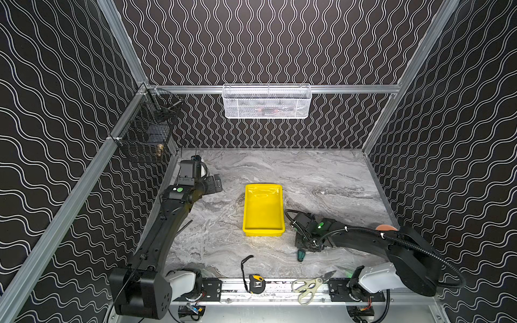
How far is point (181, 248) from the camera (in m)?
0.86
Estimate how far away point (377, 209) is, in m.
0.98
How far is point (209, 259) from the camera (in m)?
0.84
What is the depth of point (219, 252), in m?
0.86
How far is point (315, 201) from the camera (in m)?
1.01
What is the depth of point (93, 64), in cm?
65.6
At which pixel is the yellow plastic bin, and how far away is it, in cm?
(264, 213), 97.1 cm
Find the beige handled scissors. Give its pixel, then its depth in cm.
(306, 288), 75.9 cm
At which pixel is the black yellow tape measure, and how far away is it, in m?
(257, 283), 0.747 m
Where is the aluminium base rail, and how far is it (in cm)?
(311, 290), 75.5 cm
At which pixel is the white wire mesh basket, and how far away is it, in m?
(275, 99), 0.612 m
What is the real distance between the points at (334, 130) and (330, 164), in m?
0.20
